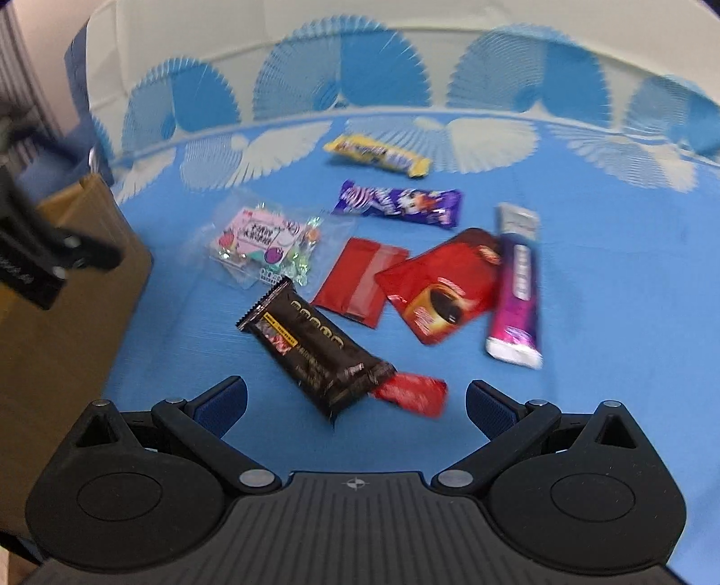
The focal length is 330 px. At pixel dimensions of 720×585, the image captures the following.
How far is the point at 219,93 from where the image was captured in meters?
0.447

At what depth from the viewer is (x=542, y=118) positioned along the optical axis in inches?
15.75

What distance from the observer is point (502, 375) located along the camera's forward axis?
20.8 centimetres

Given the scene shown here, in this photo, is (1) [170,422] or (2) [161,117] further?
(2) [161,117]

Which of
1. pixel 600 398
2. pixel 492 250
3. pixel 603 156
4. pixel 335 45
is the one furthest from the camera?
pixel 335 45

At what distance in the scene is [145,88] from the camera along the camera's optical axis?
0.428m

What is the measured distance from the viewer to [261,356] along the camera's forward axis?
0.249 m

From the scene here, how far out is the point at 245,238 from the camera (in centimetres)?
30.0

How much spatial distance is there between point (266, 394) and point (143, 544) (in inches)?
7.88

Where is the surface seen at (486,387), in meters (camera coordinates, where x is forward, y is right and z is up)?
(0.116, 0.048, -0.032)

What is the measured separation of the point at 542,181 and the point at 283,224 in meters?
0.285

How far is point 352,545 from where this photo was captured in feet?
0.133

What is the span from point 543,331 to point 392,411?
4.92 inches

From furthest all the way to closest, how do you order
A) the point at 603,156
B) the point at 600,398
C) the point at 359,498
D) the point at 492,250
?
the point at 603,156
the point at 492,250
the point at 600,398
the point at 359,498

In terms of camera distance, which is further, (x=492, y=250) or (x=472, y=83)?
(x=472, y=83)

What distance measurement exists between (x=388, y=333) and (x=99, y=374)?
26.7cm

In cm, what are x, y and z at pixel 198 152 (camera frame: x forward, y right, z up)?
(49.2, -27.4, 25.6)

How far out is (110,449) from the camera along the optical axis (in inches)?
2.14

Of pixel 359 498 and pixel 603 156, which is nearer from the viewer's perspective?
pixel 359 498

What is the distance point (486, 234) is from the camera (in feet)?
0.940

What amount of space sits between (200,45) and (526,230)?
55.0cm

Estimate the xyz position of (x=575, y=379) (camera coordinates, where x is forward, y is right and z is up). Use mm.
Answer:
(194, 151, -54)

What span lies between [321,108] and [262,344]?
394 mm
